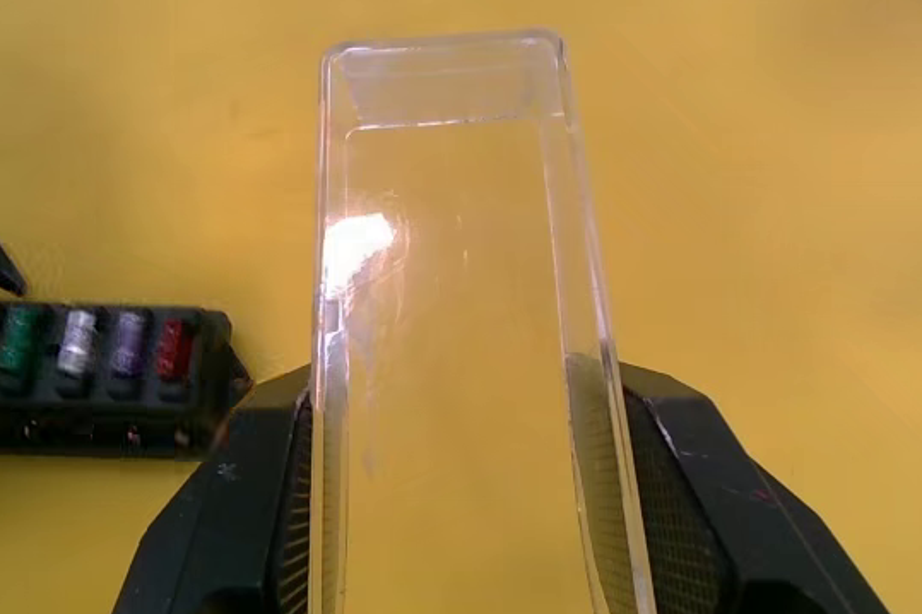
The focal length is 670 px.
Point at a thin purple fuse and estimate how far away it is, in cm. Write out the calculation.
Location: (129, 351)
Edges: (124, 375), (135, 312)
Size in the image = √((135 - 124)² + (375 - 312)²) = 64 px
Real size ≈ 1.9 cm
Depth = focal length × real size / size in the image = 670 × 1.9 / 64 = 19.9 cm
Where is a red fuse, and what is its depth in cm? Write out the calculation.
Location: (175, 349)
Edges: (169, 379), (179, 320)
Size in the image = √((179 - 169)² + (379 - 320)²) = 60 px
Real size ≈ 1.8 cm
Depth = focal length × real size / size in the image = 670 × 1.8 / 60 = 20.1 cm
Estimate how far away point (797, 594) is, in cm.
5.7
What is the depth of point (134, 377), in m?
0.19
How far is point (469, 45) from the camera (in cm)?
11.4
